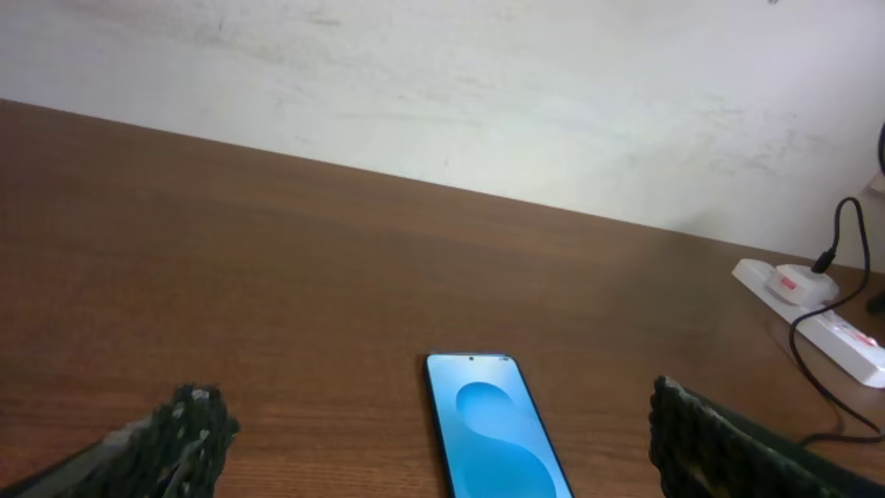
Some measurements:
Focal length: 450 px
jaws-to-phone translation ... 3.6 cm right, then 16.6 cm down, then 12.4 cm forward.
